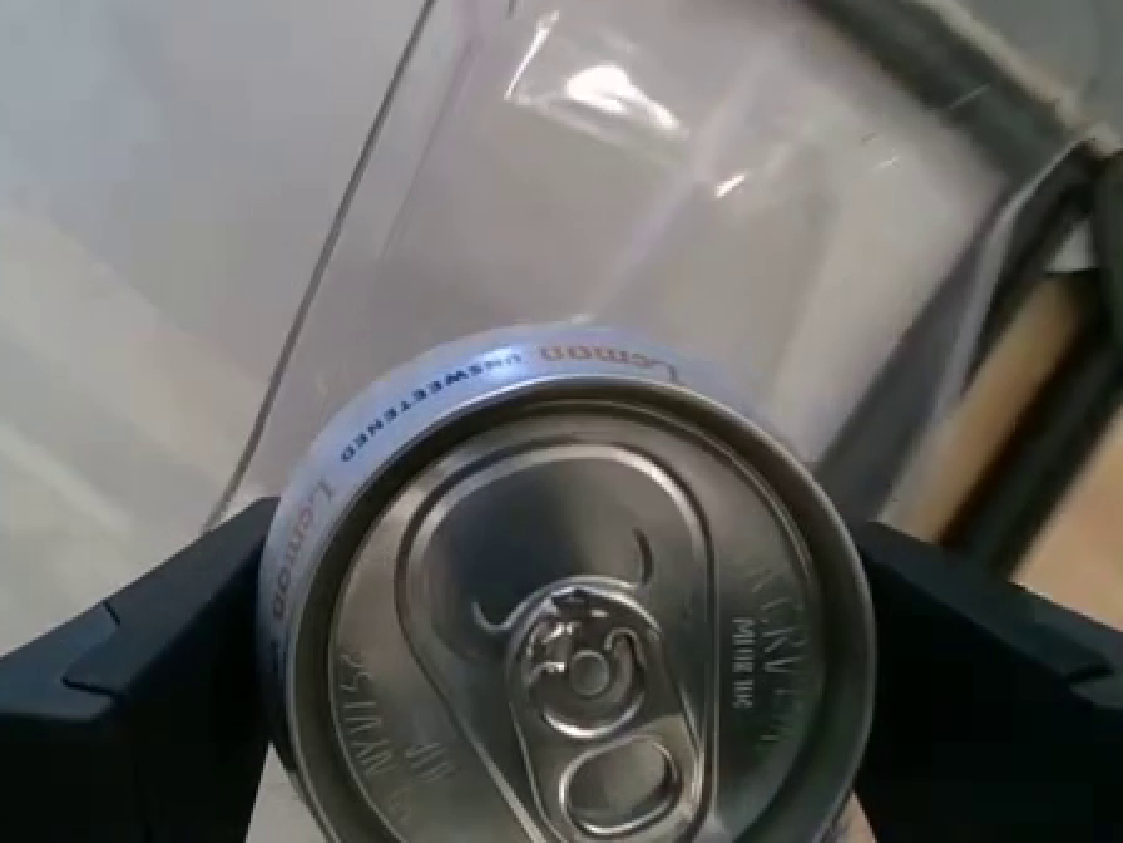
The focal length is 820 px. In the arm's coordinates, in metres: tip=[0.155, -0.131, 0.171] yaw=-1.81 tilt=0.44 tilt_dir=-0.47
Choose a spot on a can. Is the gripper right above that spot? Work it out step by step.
Can: pixel (565, 618)
Going straight down, the gripper lands at: (541, 532)
Error right in the picture: about -0.002 m
Error up in the picture: about -0.007 m
Picture right, in the arm's axes = (cos(yaw), sin(yaw)) = (cos(-1.81), sin(-1.81)) = (-0.237, -0.972)
Picture up, in the arm's axes = (-sin(yaw), cos(yaw)) = (0.972, -0.237)
Move = error right * picture right + error up * picture up = -0.002 * (-0.237, -0.972) + (-0.007) * (0.972, -0.237) = (-0.006, 0.004) m
Goal = tip + move = (0.155, -0.131) + (-0.006, 0.004) = (0.149, -0.127) m
Length of the move = sqrt((-0.006)^2 + 0.004^2) = 0.007 m
Lined up (within 0.02 m)? 0.007 < 0.02, so yes
